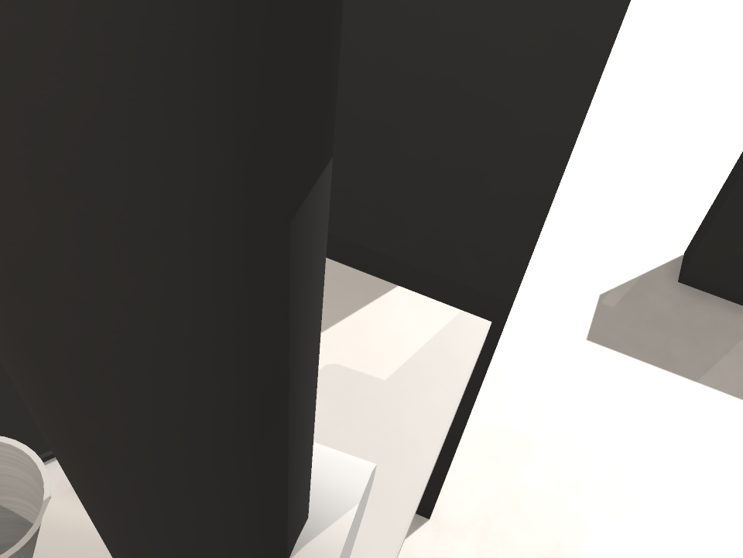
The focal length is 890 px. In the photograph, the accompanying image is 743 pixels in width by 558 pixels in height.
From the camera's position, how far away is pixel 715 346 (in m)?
1.553

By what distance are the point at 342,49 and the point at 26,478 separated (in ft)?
1.523

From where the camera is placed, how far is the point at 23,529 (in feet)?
1.604

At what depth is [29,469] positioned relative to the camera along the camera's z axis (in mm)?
441

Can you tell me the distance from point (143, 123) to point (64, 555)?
0.276 meters

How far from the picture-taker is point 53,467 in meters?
0.552

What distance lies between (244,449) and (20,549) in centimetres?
23.4

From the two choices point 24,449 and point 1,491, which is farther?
point 1,491

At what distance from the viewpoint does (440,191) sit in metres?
0.839

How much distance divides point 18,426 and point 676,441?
44.05 inches

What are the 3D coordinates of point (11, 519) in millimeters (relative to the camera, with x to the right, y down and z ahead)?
(-195, 130, 483)

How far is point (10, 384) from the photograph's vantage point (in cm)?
57.7

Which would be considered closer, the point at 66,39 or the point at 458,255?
the point at 66,39

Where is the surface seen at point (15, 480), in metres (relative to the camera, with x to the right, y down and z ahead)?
(-0.182, 0.103, 0.455)

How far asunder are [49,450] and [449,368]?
10.79 inches

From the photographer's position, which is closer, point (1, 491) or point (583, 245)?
point (1, 491)

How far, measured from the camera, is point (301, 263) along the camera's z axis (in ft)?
0.585

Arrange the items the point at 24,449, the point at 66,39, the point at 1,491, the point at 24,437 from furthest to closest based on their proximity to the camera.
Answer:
1. the point at 24,437
2. the point at 1,491
3. the point at 24,449
4. the point at 66,39

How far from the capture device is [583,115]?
0.726 meters

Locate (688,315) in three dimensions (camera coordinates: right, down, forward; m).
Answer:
(0.567, 0.066, 1.592)

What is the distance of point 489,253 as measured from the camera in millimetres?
870

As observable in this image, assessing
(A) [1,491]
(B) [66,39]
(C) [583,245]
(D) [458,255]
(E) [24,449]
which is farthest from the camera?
(C) [583,245]

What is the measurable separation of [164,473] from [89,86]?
0.425 ft
